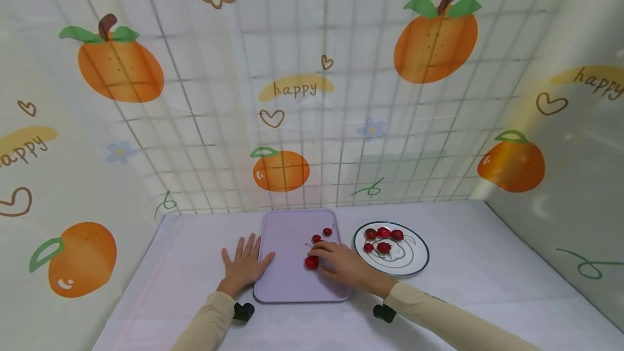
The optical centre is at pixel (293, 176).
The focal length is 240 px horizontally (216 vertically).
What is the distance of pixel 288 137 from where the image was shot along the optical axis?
588 millimetres

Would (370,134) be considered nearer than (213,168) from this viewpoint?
Yes

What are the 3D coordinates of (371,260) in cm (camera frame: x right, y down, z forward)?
(19.1, 22.9, 59.0)

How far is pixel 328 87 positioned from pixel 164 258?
0.633 m

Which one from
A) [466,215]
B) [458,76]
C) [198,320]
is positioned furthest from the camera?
[466,215]

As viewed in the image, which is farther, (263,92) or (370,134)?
(370,134)

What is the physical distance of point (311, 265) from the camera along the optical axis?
1.908 feet

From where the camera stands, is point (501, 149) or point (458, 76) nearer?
point (458, 76)

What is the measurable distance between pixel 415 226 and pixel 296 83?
0.520 m

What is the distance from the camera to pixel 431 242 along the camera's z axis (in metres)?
0.614

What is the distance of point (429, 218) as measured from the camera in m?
0.701

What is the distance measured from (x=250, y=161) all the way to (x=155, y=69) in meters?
0.297

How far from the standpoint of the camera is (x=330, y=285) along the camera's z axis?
524mm

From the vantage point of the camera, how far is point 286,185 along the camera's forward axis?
2.289 feet

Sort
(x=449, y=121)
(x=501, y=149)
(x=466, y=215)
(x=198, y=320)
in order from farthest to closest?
(x=466, y=215)
(x=501, y=149)
(x=449, y=121)
(x=198, y=320)

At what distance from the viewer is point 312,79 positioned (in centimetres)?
50.2

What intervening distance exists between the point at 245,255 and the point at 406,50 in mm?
618

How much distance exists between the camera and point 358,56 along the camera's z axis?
0.473 m

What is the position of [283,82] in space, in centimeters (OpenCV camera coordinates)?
(-2.2, -21.5, 50.0)

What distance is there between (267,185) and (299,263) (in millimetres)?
252

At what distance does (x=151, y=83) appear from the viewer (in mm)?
505

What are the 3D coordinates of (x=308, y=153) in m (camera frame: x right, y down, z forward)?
(0.038, -0.065, 0.626)

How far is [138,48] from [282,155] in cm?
37.6
